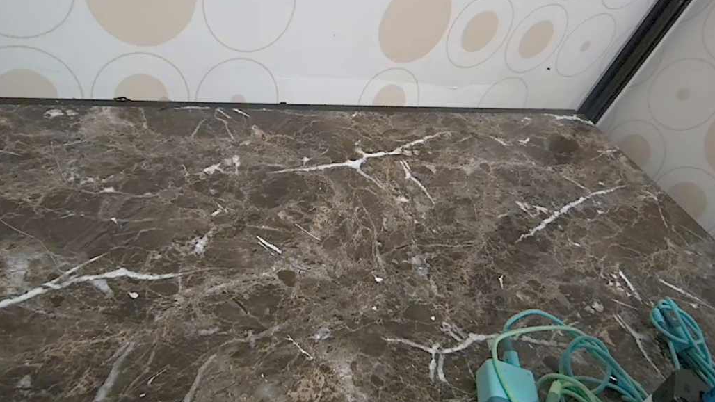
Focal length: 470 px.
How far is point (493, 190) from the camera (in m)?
0.576
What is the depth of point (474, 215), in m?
0.531
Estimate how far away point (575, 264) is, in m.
0.523
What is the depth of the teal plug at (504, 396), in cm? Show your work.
Physical span ≈ 4.6 cm
Edges: (477, 398), (537, 394)
Apparent span = sqrt((537 - 477)^2 + (398 - 394)^2) = 60 px
Depth = focal length * physical span / apparent span = 470 * 4.6 / 60 = 36.0 cm
